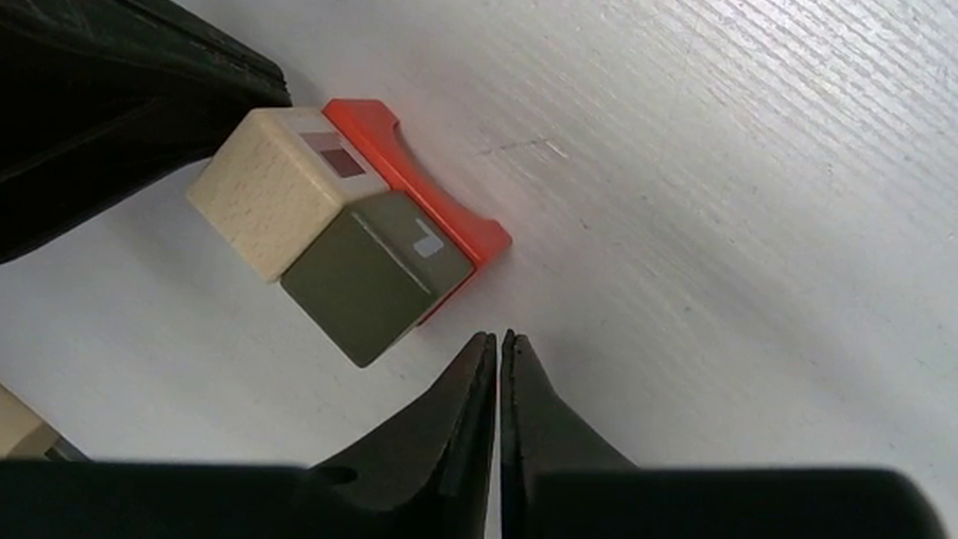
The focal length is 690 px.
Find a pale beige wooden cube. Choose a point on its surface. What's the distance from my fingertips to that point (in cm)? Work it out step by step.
Where the fingertips would meet: pixel (499, 351), depth ~ 14.9 cm
Pale beige wooden cube: pixel (287, 171), depth ~ 15.4 cm
Forward = object depth - fingertip depth = 15.4 - 14.9 = 0.5 cm
Right of the fingertips ~ -4.8 cm
Down from the fingertips ~ -4.0 cm
Straight-line distance = sqrt(forward**2 + right**2 + down**2) = sqrt(0.5**2 + (-4.8)**2 + (-4.0)**2) = 6.3 cm
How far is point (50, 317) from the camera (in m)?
0.256
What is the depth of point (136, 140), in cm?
15.2
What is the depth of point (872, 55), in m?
0.176
